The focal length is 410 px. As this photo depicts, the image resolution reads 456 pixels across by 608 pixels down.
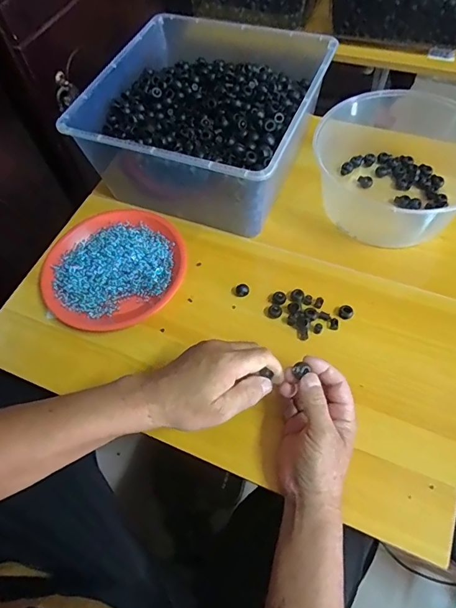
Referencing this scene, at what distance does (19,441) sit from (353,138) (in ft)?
2.02

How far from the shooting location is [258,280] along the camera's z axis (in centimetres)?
55.7

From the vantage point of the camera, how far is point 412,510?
40.9cm

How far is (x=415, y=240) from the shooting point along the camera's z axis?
57.0cm

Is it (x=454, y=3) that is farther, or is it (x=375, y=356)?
(x=454, y=3)

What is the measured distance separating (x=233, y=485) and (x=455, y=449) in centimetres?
55.8

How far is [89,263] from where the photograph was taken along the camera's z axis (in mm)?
552

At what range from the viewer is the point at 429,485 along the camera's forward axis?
1.373 ft

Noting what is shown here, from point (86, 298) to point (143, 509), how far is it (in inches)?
21.72

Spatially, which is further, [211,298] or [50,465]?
[211,298]

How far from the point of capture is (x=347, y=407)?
16.08 inches

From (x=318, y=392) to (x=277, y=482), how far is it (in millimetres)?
111

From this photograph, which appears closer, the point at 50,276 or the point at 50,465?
the point at 50,465

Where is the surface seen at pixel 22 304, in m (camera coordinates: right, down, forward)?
(-0.280, 0.001, 0.555)

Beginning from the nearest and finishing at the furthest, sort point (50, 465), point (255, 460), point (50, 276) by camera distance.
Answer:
point (50, 465)
point (255, 460)
point (50, 276)

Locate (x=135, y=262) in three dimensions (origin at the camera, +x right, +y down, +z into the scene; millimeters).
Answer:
(-125, -56, 553)

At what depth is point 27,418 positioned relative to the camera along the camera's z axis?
35.8cm

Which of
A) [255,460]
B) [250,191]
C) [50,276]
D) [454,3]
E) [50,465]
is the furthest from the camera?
[454,3]

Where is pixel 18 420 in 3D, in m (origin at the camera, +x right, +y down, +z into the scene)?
(-0.182, 0.101, 0.355)

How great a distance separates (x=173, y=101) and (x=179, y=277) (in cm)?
28.1

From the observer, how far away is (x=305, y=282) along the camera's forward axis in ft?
1.78

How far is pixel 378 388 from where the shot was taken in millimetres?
474

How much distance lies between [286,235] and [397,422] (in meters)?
0.29
